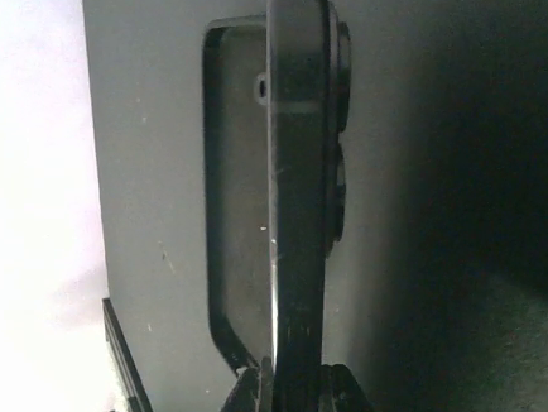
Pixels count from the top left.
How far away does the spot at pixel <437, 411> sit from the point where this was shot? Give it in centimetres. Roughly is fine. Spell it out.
twelve centimetres
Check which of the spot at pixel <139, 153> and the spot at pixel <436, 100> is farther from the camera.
the spot at pixel <139, 153>
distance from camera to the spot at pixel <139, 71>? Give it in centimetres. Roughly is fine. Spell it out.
thirty-seven centimetres
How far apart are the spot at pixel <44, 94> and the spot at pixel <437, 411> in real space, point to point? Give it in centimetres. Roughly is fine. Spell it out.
sixty-five centimetres
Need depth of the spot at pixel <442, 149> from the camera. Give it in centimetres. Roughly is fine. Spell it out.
eleven centimetres
